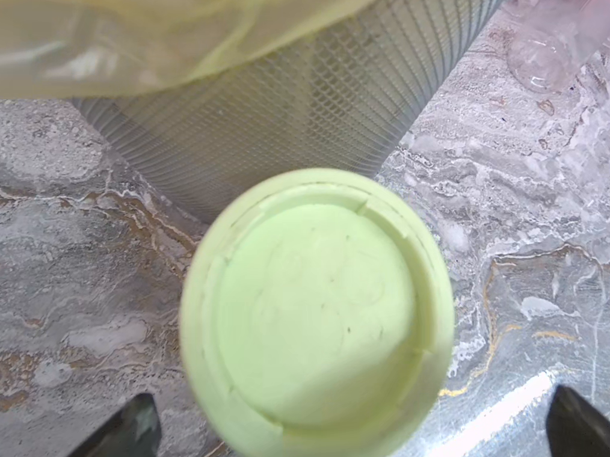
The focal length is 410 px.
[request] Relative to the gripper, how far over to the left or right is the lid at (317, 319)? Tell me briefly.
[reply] Maybe 1.1 cm left.
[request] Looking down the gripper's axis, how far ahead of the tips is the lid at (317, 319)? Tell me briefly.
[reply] Still 2.6 cm.
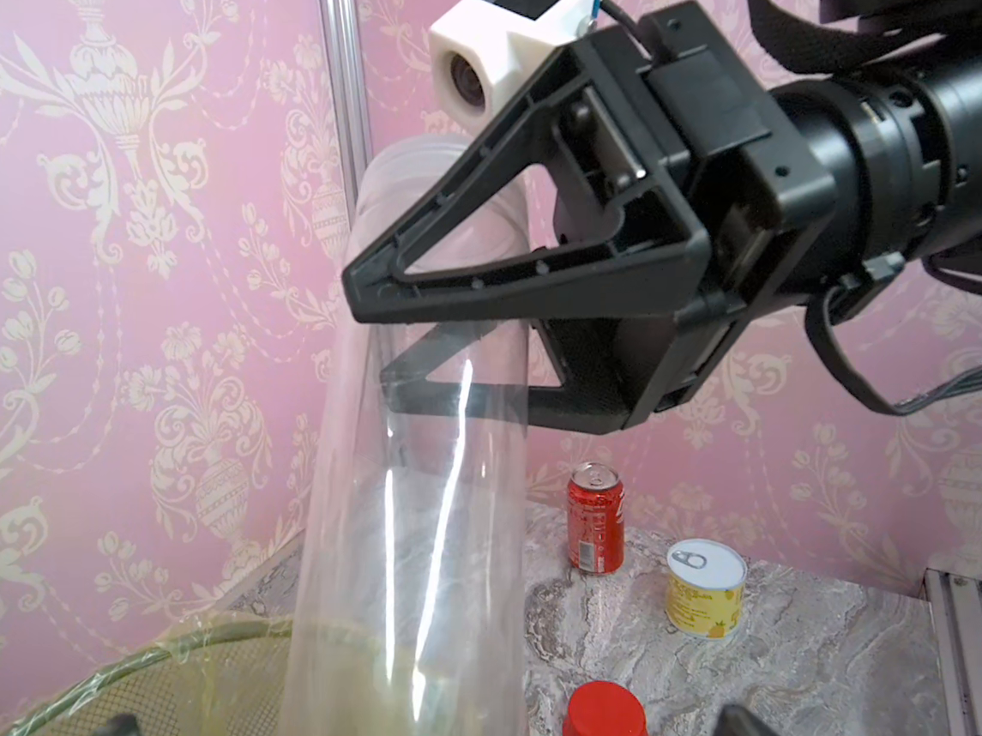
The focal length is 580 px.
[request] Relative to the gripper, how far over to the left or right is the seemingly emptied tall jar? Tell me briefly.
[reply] Maybe 0.3 cm right.
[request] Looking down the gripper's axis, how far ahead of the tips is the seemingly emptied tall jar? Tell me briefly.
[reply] Still 1.5 cm.
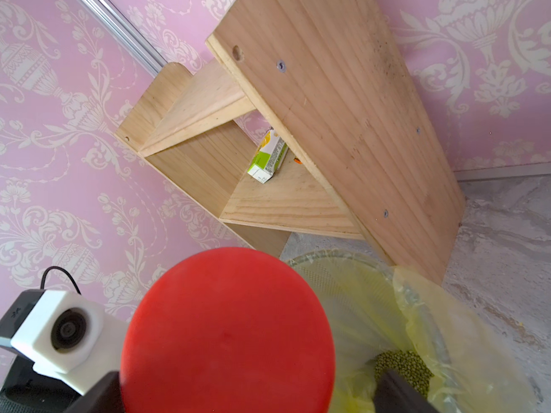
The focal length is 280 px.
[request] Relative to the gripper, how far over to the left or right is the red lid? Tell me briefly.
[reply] Maybe 0.5 cm left.
